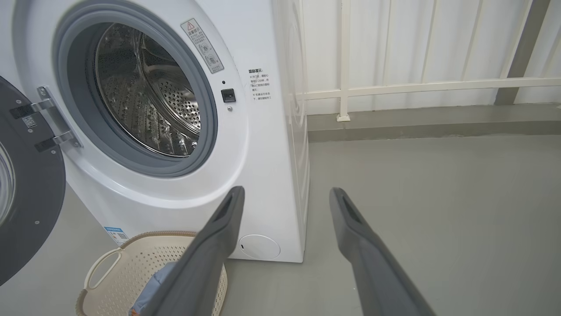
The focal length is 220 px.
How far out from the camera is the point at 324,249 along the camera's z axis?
0.592 metres

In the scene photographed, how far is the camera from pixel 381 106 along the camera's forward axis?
3.843ft

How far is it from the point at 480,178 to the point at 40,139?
1234 millimetres

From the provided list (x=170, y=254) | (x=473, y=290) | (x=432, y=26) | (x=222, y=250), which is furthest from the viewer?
(x=432, y=26)

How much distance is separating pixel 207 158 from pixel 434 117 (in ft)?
3.645

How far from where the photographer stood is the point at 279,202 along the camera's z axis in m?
0.434

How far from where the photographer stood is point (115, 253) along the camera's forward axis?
0.517 metres

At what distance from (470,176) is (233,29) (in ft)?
3.035

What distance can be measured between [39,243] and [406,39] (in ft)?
4.507

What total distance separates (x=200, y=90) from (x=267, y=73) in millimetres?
120

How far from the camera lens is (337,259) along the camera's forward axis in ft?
1.832

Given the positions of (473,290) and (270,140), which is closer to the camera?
(270,140)

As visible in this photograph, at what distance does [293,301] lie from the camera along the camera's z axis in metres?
0.485

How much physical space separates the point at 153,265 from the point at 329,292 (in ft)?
1.498

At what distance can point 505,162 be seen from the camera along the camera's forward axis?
0.794 m

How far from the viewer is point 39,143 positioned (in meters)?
0.402

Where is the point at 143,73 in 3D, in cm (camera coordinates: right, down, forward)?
(-39.6, -24.2, 62.9)

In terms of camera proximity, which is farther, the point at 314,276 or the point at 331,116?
the point at 331,116

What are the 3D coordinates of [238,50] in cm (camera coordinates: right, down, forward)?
(-5.7, -14.7, 30.2)

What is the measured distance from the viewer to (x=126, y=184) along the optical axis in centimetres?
51.6

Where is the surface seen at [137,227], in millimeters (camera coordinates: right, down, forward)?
(-376, 191, 569)

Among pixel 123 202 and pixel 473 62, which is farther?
pixel 473 62

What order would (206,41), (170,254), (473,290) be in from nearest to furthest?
(206,41), (473,290), (170,254)
